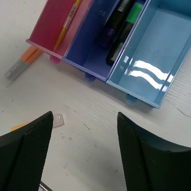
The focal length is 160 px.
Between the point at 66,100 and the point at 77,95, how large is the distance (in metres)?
0.026

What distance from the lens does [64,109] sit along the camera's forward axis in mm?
301

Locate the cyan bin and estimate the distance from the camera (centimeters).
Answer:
(158, 43), 26.3 centimeters

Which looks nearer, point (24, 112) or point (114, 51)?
point (114, 51)

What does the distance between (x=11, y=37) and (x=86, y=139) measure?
282 millimetres

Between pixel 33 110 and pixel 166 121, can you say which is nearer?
pixel 166 121

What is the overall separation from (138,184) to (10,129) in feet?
1.059

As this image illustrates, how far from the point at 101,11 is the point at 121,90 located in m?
0.147

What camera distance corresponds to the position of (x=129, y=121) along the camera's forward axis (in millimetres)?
120

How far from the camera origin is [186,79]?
0.823 feet

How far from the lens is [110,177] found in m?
0.268

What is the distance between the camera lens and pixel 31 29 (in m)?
0.336

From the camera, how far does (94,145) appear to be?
28.0 centimetres

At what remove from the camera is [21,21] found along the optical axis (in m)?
0.345

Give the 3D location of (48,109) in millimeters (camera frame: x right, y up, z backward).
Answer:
(-94, -28, -310)

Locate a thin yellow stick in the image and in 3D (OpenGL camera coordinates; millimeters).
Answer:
(66, 22), at (-56, 143, -302)

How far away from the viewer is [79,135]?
289 millimetres

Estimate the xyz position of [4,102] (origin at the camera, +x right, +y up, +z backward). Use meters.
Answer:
(-0.204, -0.015, -0.339)

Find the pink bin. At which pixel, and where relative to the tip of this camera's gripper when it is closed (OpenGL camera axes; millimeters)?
(49, 24), offset (-70, 143, -121)

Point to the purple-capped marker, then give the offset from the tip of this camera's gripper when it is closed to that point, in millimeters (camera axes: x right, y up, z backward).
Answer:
(107, 33), offset (31, 125, -121)

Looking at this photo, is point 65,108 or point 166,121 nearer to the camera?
point 166,121
